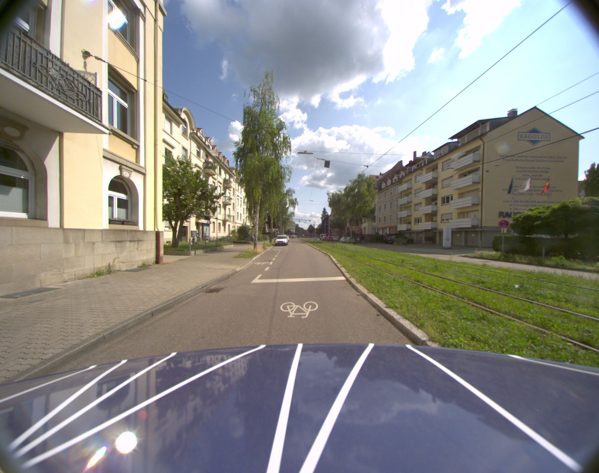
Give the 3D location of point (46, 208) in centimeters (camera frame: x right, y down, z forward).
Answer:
(-667, -79, 553)

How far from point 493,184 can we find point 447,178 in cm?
728

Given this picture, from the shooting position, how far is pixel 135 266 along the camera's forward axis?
8.54 meters

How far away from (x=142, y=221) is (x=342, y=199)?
46678 millimetres

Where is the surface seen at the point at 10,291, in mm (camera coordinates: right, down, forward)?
(-6514, 1183, 4726)

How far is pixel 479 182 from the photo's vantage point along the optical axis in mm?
27376

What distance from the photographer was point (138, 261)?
8.68 meters

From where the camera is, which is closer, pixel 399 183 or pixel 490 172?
pixel 490 172

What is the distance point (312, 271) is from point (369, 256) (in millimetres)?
7735

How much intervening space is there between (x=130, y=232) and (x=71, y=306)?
4.56 m

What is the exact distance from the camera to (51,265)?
552 centimetres

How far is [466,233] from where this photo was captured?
29807 mm

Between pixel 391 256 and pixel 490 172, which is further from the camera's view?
pixel 490 172

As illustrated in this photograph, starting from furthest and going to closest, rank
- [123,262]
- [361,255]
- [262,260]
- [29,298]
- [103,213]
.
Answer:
1. [361,255]
2. [262,260]
3. [123,262]
4. [103,213]
5. [29,298]

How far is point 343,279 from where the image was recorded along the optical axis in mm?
7453

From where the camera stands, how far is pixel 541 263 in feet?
41.6

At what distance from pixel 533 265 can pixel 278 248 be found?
67.2 feet

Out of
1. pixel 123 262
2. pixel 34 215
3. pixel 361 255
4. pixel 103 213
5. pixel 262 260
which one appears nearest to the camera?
pixel 34 215

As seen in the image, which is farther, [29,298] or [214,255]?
[214,255]

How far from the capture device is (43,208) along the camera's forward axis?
547 cm

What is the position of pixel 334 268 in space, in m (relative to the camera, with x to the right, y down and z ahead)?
(1.57, 1.39, 9.82)

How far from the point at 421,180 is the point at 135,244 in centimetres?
4283

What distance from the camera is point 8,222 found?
5030 mm
